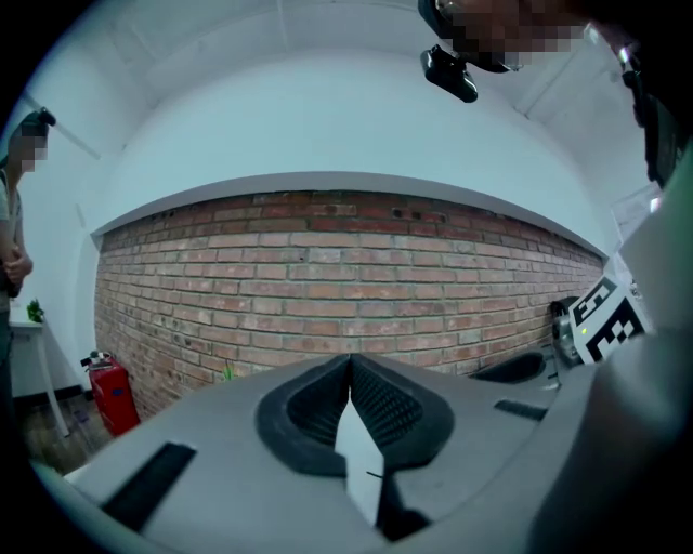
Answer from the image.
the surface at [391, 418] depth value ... 0.065 m
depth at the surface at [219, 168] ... 0.419 m
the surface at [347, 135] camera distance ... 0.446 m
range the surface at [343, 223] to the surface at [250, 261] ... 0.351 m
